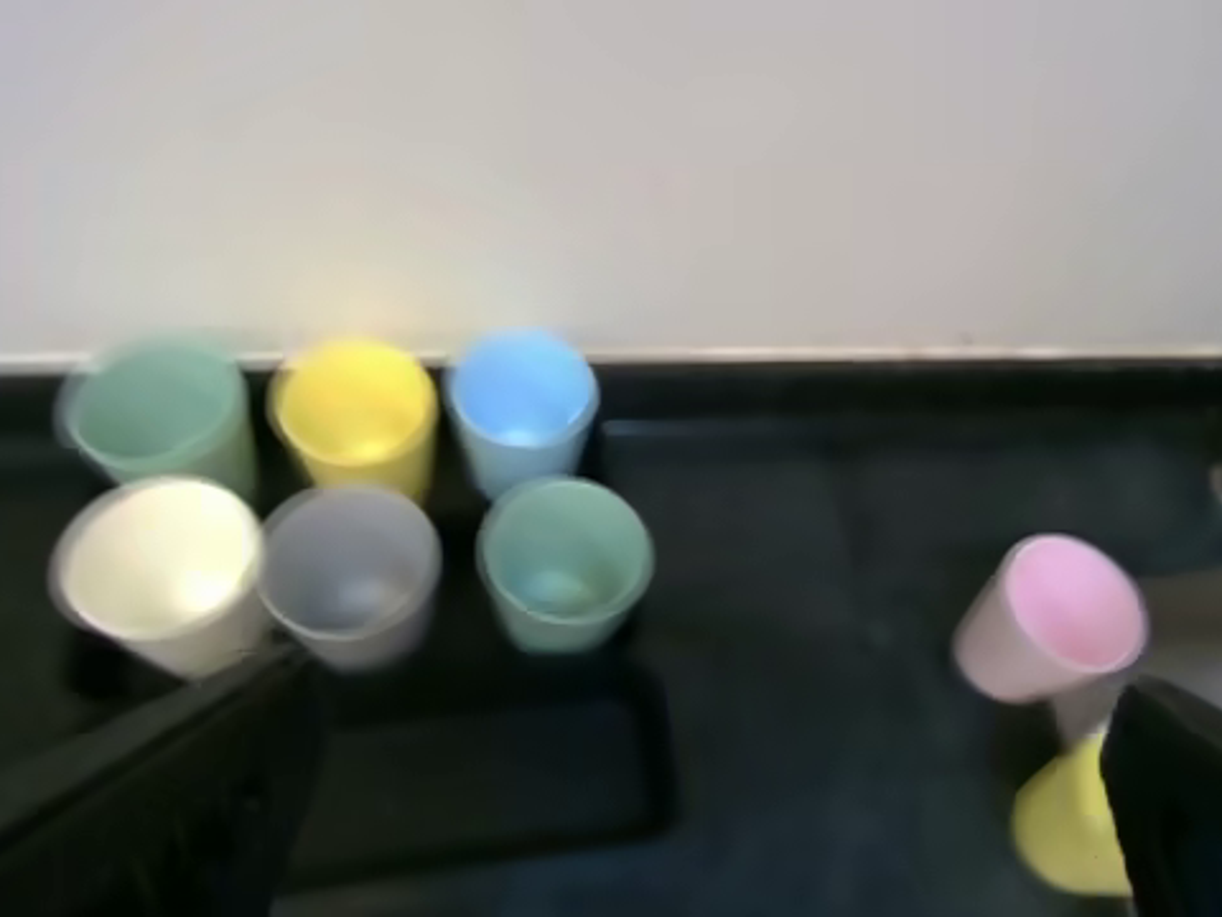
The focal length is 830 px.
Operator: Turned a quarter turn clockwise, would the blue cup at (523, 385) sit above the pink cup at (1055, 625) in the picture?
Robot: yes
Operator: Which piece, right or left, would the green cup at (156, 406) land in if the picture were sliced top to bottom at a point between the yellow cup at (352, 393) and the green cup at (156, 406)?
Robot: left
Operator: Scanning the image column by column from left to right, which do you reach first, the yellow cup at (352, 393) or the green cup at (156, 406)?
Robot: the green cup
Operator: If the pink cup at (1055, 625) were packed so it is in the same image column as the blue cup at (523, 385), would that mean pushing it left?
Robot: yes
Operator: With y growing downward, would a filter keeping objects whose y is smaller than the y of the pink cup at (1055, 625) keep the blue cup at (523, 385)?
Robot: yes
